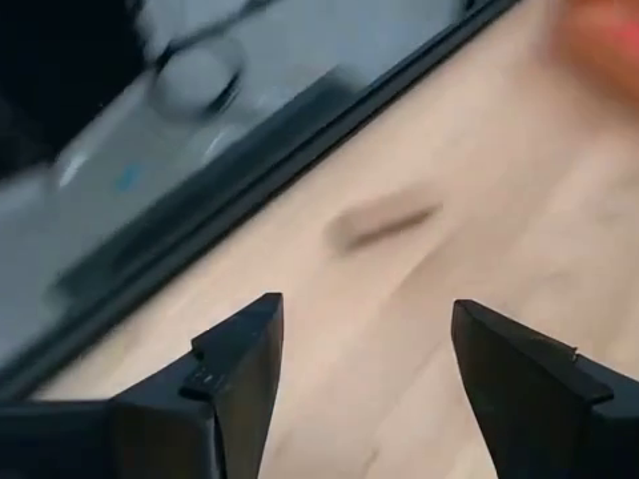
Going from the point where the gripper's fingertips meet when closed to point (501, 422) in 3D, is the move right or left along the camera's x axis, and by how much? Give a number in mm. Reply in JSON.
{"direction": "right", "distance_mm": 20}

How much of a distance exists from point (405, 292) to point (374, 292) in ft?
0.071

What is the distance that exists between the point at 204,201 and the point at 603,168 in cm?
33.7

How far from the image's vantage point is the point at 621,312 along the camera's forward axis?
0.975ft

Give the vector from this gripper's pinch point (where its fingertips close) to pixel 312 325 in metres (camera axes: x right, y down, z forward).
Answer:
(-0.020, 0.036, 0.172)

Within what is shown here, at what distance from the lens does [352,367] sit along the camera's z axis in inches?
10.56

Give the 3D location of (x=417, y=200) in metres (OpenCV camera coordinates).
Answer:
(0.073, -0.029, 0.319)

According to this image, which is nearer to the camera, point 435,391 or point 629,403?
point 629,403

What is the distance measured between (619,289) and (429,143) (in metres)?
0.185

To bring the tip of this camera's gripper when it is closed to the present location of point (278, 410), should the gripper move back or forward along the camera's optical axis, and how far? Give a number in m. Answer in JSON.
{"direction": "forward", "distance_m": 0.146}

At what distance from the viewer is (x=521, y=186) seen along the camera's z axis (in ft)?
1.141

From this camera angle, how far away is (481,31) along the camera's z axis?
17.56 inches

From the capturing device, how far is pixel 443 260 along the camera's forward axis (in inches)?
12.20

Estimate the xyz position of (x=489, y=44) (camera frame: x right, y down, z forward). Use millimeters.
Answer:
(176, -201, 437)

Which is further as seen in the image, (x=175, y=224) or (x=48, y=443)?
(x=175, y=224)

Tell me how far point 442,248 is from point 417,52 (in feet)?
0.641

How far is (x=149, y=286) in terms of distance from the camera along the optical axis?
0.277 metres

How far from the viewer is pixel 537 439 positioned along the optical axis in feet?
0.229

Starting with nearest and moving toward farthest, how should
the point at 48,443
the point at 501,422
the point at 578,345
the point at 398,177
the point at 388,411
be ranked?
the point at 48,443 → the point at 501,422 → the point at 388,411 → the point at 578,345 → the point at 398,177

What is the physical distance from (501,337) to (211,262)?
243 mm

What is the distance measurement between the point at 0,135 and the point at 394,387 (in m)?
1.305

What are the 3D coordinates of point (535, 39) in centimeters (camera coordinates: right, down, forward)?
(23.1, -21.4, 44.8)

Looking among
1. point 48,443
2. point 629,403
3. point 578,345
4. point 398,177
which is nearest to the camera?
point 48,443

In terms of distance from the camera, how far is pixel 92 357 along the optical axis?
0.264 meters

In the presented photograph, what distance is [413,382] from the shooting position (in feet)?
0.872

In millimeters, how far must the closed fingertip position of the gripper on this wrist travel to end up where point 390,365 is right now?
175

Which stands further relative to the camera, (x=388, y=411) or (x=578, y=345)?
(x=578, y=345)
